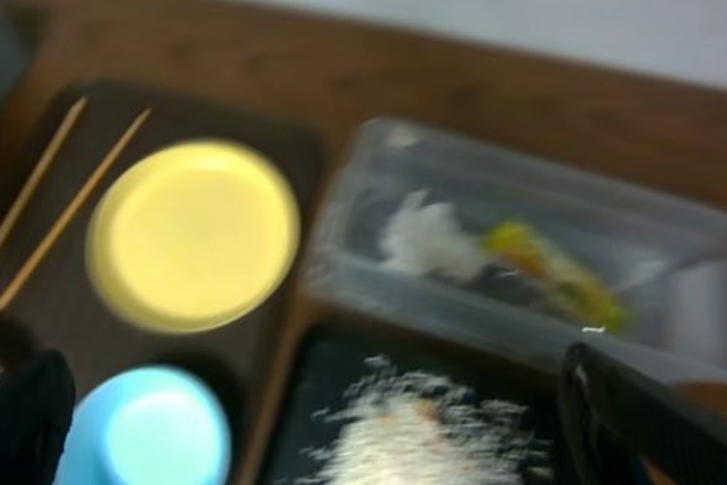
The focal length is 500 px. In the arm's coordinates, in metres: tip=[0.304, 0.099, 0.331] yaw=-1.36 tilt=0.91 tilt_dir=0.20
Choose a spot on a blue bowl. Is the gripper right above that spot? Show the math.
Blue bowl: pixel (149, 429)
Where the gripper would land: (303, 446)
Offset right in the picture ≈ -0.122 m
Offset up in the picture ≈ 0.011 m
Picture right, in the arm's axes = (cos(yaw), sin(yaw)) = (cos(-1.36), sin(-1.36)) = (0.209, -0.978)
Picture up, in the arm's axes = (-sin(yaw), cos(yaw)) = (0.978, 0.209)
Move = offset right * picture right + offset up * picture up = -0.122 * (0.209, -0.978) + 0.011 * (0.978, 0.209) = (-0.015, 0.122) m
Goal = tip + move = (0.304, 0.099) + (-0.015, 0.122) = (0.289, 0.221) m
Length of the move = sqrt((-0.015)^2 + 0.122^2) = 0.123 m
Lined up (within 0.02 m)? 0.123 >= 0.02, so no
